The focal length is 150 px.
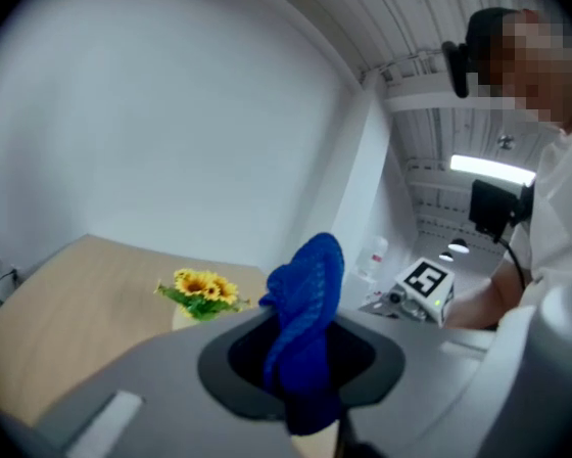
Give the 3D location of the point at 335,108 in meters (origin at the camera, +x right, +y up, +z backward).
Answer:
(0.419, 1.026, -1.080)

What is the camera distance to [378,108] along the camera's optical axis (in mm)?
1081

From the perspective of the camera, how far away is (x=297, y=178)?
1043 mm

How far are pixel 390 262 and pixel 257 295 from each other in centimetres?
306.9

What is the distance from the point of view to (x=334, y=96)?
3.426ft

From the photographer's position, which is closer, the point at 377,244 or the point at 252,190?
the point at 252,190

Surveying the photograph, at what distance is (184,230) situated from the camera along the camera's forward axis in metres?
0.705

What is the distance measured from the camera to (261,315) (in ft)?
0.280

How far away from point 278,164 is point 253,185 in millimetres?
218

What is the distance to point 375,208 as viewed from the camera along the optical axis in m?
1.868

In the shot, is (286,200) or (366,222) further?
(366,222)

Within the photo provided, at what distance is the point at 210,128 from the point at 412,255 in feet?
15.924

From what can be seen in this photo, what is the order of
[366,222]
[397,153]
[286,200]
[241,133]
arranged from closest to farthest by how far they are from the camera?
[241,133] → [286,200] → [366,222] → [397,153]

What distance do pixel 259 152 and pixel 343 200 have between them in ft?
2.101

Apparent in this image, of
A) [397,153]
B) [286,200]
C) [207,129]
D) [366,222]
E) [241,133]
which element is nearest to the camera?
[207,129]

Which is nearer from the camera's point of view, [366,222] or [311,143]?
[311,143]

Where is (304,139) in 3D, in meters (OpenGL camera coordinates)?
(0.133, 0.636, -0.998)

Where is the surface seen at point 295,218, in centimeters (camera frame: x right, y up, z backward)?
(7.1, 7.8, -111.1)

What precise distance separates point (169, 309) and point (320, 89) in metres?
1.592

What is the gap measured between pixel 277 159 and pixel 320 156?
38.9cm

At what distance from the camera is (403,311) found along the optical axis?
16.8 cm

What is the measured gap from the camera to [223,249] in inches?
33.60

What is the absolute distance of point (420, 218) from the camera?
3179 millimetres
